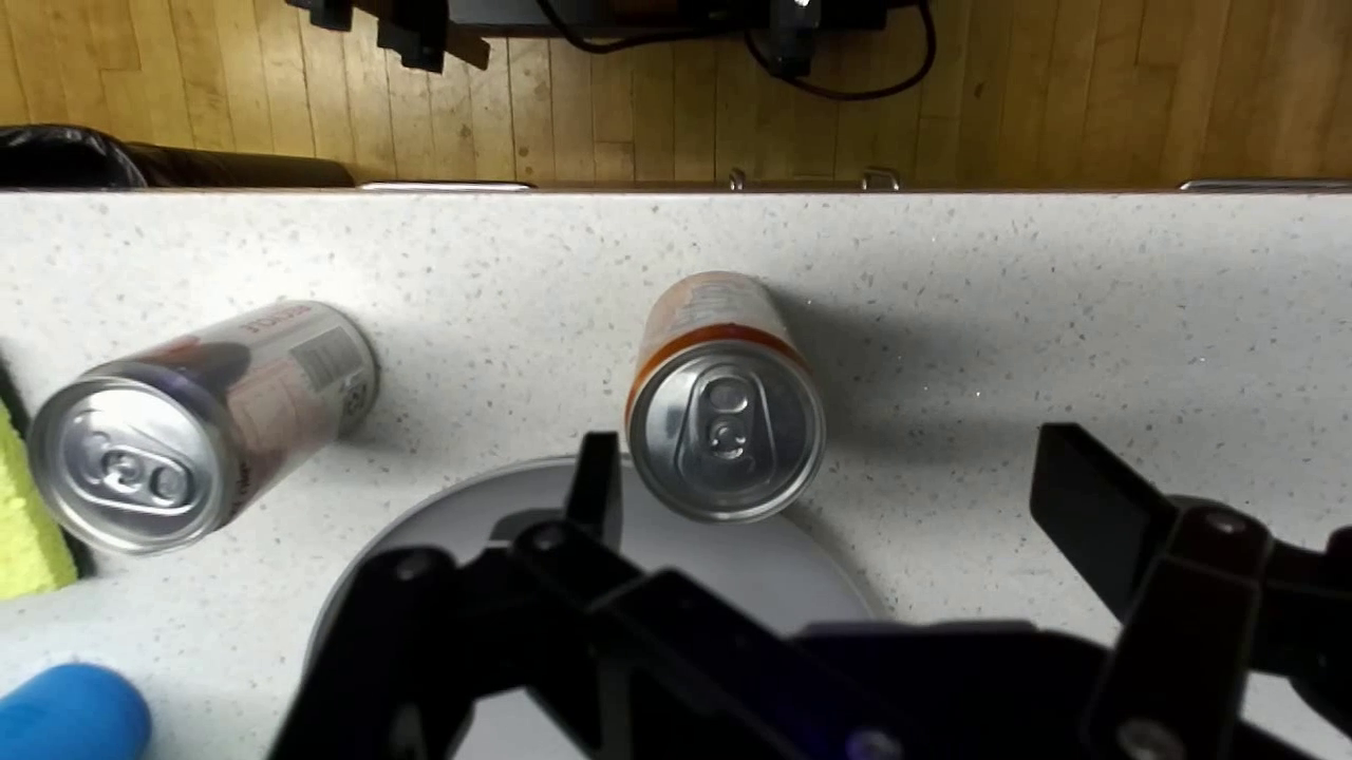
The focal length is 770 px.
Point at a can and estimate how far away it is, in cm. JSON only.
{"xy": [190, 420], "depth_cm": 21.3}
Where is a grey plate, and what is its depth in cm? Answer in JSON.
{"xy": [757, 563], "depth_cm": 33.7}
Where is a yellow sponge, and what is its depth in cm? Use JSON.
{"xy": [35, 555], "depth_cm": 32.3}
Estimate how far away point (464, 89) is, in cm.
110.3
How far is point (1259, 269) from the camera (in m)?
0.30
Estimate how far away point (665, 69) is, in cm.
108.4
